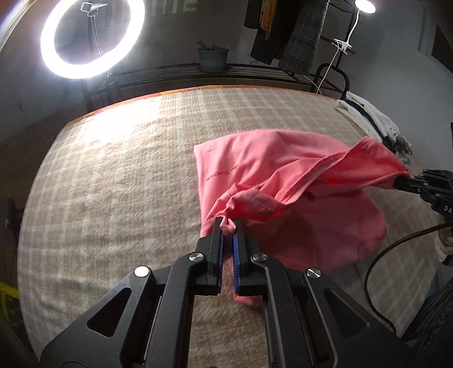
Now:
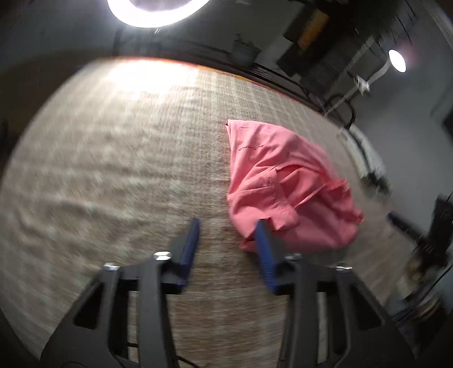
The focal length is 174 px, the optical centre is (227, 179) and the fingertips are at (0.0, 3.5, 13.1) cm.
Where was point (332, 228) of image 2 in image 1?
[351, 234]
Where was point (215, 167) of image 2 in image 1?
[189, 210]
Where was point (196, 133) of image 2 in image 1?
[163, 175]
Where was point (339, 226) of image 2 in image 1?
[361, 228]
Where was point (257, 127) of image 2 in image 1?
[227, 144]
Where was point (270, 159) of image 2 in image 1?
[247, 181]
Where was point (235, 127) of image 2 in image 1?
[200, 153]
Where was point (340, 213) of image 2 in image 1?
[358, 211]
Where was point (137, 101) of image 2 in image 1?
[102, 159]
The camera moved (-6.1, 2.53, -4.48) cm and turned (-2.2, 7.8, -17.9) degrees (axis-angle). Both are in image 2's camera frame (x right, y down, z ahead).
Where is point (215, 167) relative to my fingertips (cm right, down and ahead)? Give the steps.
Same point in image 1: (189, 210)
Lens distortion: small
Without the rotation = (189, 210) rotated by (2.2, -7.8, 17.9) degrees = (157, 187)
Shift in x = 157 - 215 = -58 px
Pixels from centre = 157 - 227 = -70 px
Depth = (focal length × move right - pixels from centre × move ahead) / shift = (174 × (-6.1) - (-70) × (-4.48)) / (-58) = (-1061.4 - 313.6) / (-58) = -1375 / (-58) = 23.7 cm
Right of the camera = (x - centre x) × depth / focal length = (215 - 227) × 23.7 / 174 = -1.6 cm
Down from the camera = (y - centre y) × depth / focal length = (167 - 179) × 23.7 / 174 = -1.6 cm
From the fingertips = (right, down, depth) - fingertips = (-1.6, -1.6, 23.7) - (0.0, 3.5, 13.1) = (-1.6, -5.1, 10.6) cm
Would the fingertips close on that exact spot? no
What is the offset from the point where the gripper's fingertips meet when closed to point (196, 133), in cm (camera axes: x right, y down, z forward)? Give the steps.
Same point in image 1: (163, 175)
Lens distortion: small
Without the rotation = (163, 175) rotated by (2.2, -7.8, 17.9) degrees = (140, 143)
Shift in x = 140 - 196 = -56 px
Pixels from centre = 140 - 227 = -87 px
Depth = (focal length × move right - pixels from centre × move ahead) / shift = (174 × (-6.1) - (-87) × (-4.48)) / (-56) = (-1061.4 - 389.76) / (-56) = -1451.16 / (-56) = 25.9 cm
Right of the camera ≈ -4.8 cm
Down from the camera ≈ -7.1 cm
From the fingertips = (right, down, depth) - fingertips = (-4.8, -7.1, 25.9) - (0.0, 3.5, 13.1) = (-4.8, -10.6, 12.8) cm
Would the fingertips close on that exact spot? no
